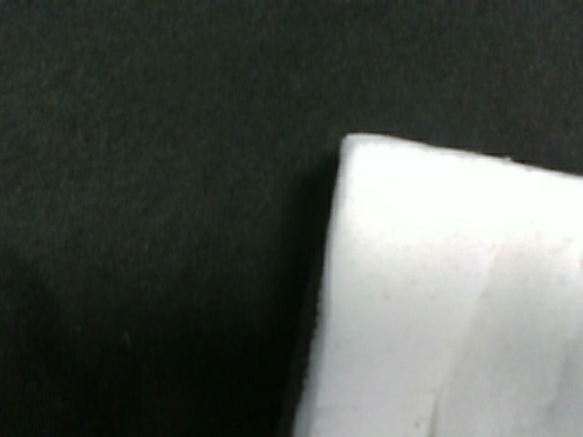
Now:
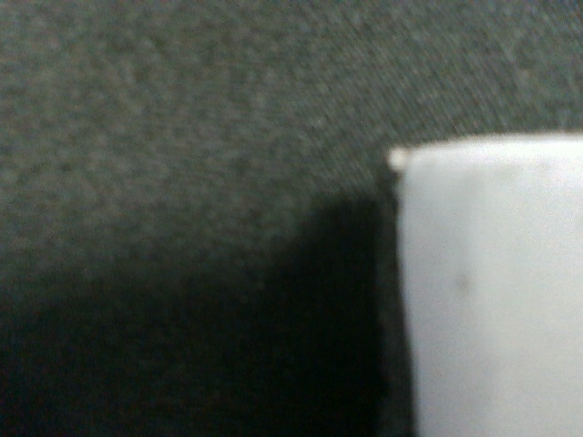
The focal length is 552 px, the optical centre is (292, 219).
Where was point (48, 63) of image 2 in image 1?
[39, 131]
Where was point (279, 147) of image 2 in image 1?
[157, 176]
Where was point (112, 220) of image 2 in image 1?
[71, 213]
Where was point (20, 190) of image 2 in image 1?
[23, 196]
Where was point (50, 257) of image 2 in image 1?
[39, 231]
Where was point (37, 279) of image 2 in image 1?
[32, 242]
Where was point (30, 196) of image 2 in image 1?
[29, 199]
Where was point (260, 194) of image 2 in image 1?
[148, 200]
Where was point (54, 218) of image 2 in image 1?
[41, 211]
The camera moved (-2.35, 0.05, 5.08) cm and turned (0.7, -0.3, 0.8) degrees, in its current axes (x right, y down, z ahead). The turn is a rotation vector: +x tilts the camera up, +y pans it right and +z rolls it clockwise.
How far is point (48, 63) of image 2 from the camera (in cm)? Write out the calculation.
In image 1: (39, 131)
Lens distortion: small
Without the rotation = (39, 131) rotated by (-0.7, 0.3, -0.8) degrees = (42, 142)
Disparity in y = 142 - 63 = 79 px
Pixels from centre = 142 - 219 = -77 px
Depth = (focal length * move down - pixels from centre * move ahead) / disparity = (552 * 0.05 - (-77) * 5.08) / 79 = (27.6 - (-391.16)) / 79 = 418.76 / 79 = 5.3 cm
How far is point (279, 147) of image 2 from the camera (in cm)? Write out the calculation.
In image 1: (157, 176)
Lens distortion: small
Without the rotation = (157, 176) rotated by (-0.7, 0.3, -0.8) degrees = (160, 185)
Disparity in x = 160 - 279 = -119 px
Pixels from centre = 160 - 292 = -132 px
Depth = (focal length * move right - pixels from centre * move ahead) / disparity = (552 * (-2.35) - (-132) * 5.08) / (-119) = (-1297.2 - (-670.56)) / (-119) = -626.64 / (-119) = 5.3 cm
